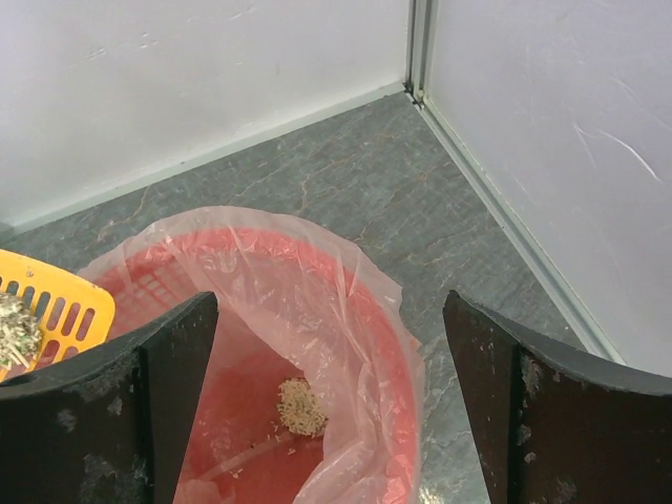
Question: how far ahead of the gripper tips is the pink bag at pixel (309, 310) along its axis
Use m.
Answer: about 0.079 m

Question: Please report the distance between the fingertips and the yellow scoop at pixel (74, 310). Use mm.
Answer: about 168 mm

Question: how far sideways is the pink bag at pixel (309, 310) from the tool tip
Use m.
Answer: left: 0.015 m

